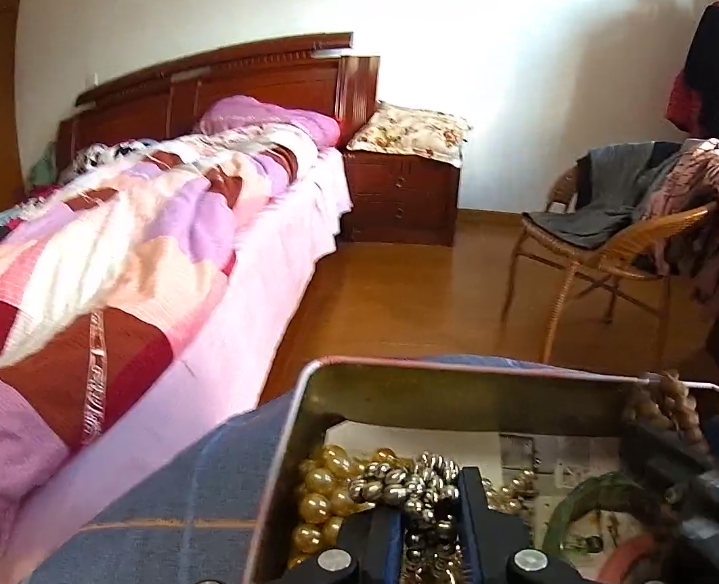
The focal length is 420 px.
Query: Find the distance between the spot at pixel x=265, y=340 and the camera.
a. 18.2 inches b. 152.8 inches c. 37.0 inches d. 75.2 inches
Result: c.
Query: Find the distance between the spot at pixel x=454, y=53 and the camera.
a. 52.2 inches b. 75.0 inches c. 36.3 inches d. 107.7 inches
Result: b.
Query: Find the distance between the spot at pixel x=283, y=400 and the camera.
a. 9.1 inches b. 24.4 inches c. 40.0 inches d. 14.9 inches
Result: a.
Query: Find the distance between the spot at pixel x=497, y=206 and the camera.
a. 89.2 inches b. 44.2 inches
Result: a.
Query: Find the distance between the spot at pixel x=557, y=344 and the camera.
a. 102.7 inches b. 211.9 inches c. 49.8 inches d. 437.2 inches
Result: c.
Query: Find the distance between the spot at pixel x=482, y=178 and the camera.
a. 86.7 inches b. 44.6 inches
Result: a.
